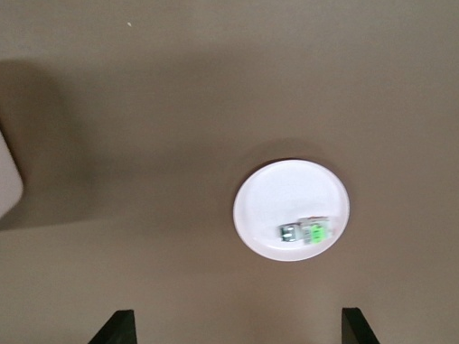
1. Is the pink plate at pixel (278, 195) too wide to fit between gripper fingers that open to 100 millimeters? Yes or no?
yes
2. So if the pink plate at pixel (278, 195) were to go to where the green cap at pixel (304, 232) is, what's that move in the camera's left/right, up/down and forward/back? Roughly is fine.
right: 43 millimeters / down: 60 millimeters / forward: 6 millimeters
